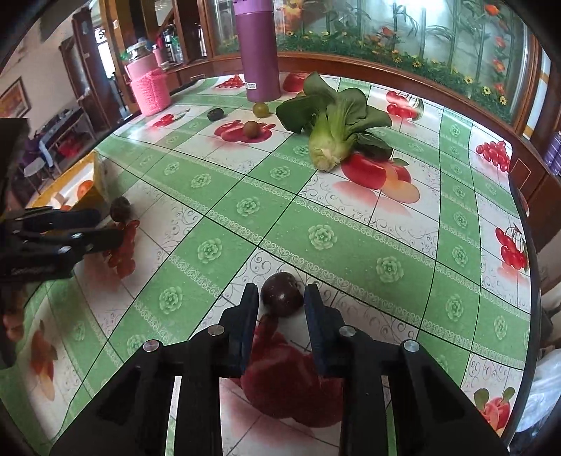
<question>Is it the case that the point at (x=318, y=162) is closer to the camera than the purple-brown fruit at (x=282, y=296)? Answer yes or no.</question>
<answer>No</answer>
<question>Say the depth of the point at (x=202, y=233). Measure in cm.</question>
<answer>Around 17.2 centimetres</answer>
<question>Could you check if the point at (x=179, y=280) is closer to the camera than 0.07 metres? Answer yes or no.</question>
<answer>No</answer>
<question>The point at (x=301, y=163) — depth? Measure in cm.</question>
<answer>Around 21.8 centimetres</answer>
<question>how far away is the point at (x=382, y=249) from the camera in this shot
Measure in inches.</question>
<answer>Around 6.1 inches</answer>
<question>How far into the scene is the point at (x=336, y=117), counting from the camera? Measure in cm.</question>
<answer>Around 19.1 centimetres</answer>
